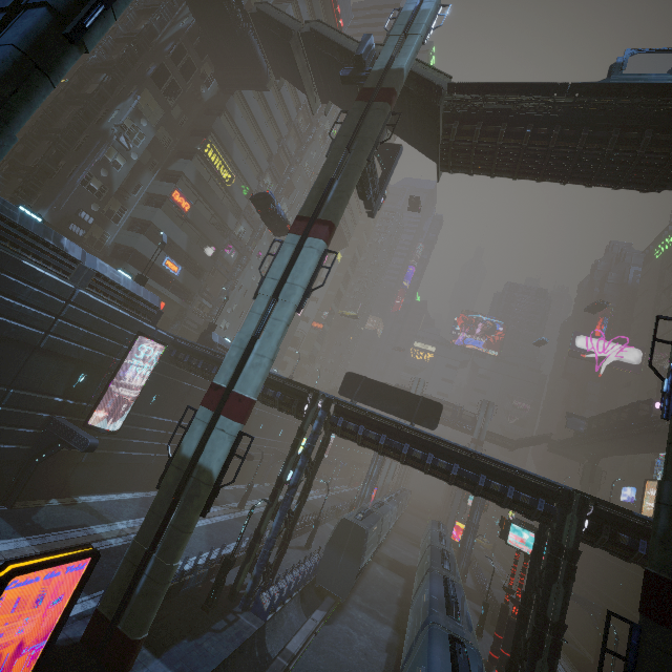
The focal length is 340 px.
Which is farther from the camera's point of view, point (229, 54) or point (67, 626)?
point (229, 54)

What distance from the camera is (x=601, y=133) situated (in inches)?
664

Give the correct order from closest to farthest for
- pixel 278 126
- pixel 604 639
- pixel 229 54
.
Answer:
pixel 604 639 → pixel 229 54 → pixel 278 126

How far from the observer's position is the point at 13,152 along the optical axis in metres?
27.3

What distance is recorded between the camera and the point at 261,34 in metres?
29.8

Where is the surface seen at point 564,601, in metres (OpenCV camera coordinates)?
(9.94, 11.54, 14.62)

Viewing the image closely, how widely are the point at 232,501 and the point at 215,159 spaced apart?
35551 mm

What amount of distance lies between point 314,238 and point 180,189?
24294 millimetres

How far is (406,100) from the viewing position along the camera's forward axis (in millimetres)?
21641

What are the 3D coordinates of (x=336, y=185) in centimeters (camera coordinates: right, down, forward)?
(3, -757, 1688)

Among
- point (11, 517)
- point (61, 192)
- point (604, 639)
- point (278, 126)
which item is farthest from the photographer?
point (278, 126)

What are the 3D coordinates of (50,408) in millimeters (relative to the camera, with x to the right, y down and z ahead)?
(-16147, 4133, 19031)

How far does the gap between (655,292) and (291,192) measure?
84.9m

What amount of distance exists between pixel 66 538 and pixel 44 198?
2453 centimetres

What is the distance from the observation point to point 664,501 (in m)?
9.35

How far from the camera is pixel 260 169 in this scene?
4262 cm

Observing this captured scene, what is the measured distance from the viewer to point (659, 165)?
54.3 feet

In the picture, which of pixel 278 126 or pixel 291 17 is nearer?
pixel 291 17

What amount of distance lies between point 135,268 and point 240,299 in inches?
769

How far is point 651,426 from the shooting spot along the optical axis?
36.4 metres

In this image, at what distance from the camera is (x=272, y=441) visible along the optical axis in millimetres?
45094

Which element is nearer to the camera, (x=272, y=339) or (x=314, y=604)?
(x=272, y=339)

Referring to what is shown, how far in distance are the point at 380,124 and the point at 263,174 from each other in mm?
34141
